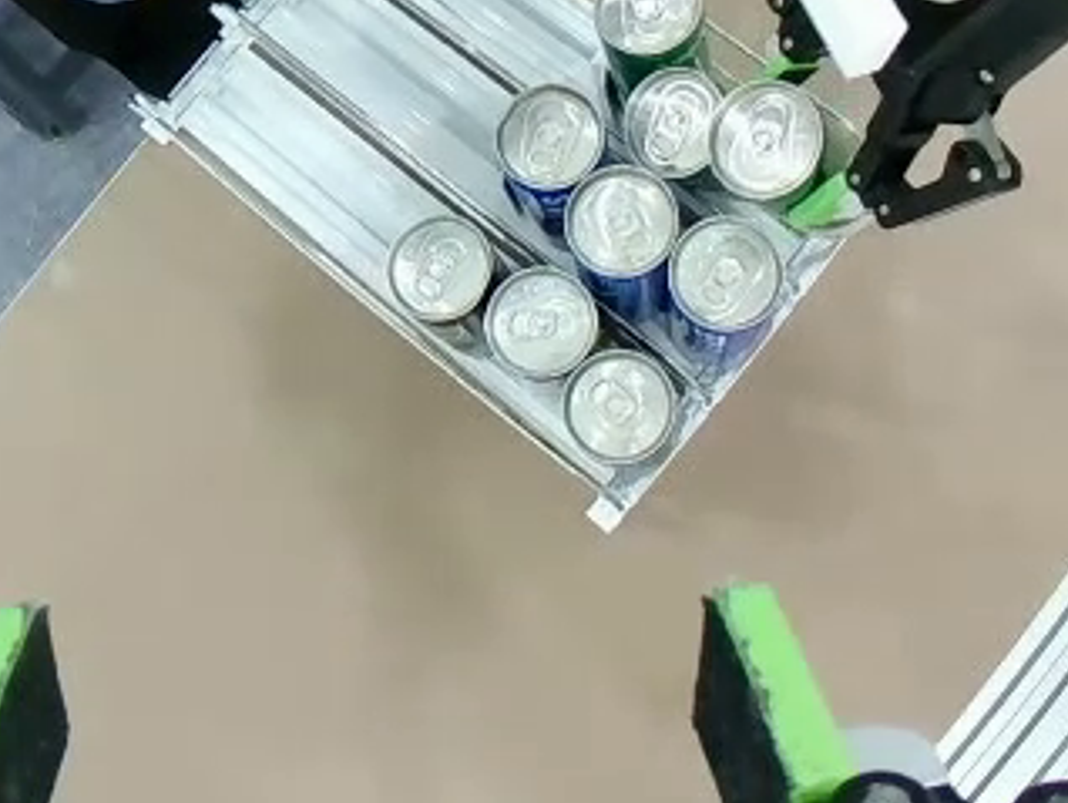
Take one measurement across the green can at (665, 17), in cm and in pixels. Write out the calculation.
Physical span ≈ 5.3 cm
Edge pixels: (599, 38), (705, 5)
Span in the image = √((705 − 599)² + (38 − 5)²) = 111 px
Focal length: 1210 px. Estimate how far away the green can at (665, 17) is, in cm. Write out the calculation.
Depth = focal length × physical span ÷ span in the image = 1210 × 5.3 ÷ 111 = 57.8 cm
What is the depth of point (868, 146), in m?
0.461
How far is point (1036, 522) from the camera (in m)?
0.586
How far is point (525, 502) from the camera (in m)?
0.656
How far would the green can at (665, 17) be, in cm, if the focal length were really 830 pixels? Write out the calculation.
Depth = focal length × physical span ÷ span in the image = 830 × 5.3 ÷ 111 = 39.6 cm
